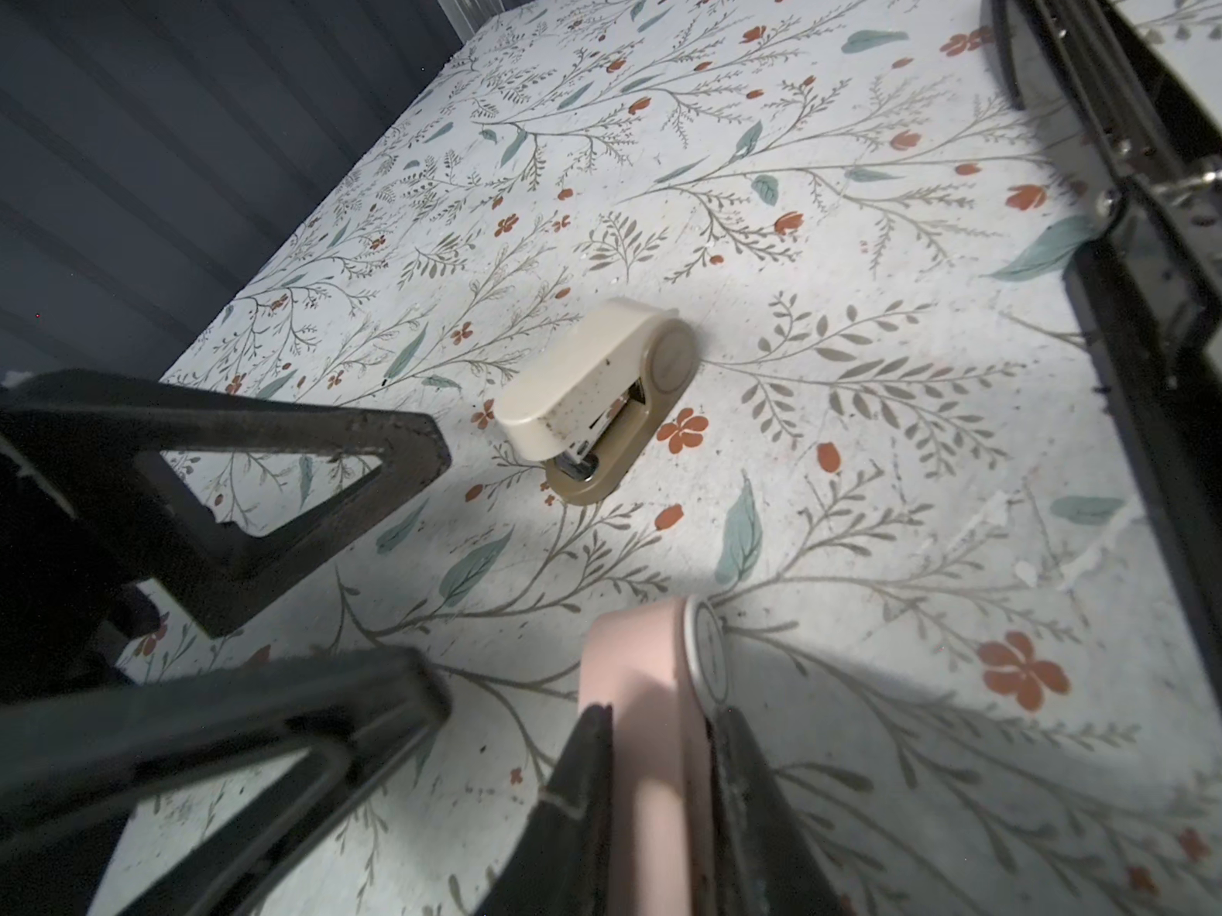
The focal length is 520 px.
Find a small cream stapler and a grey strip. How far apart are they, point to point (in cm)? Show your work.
Small cream stapler: pixel (581, 410), depth ≈ 15.2 cm
Grey strip: pixel (173, 324), depth ≈ 44.1 cm
Difference across the image ≈ 39.9 cm
Depth difference = 44.1 − 15.2 = 28.9 cm
Distance = √(difference across the image² + depth difference²) = √(39.9² + 28.9²) = 49.3 cm
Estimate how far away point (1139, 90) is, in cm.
13.4
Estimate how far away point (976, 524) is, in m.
0.123
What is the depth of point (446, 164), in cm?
39.5
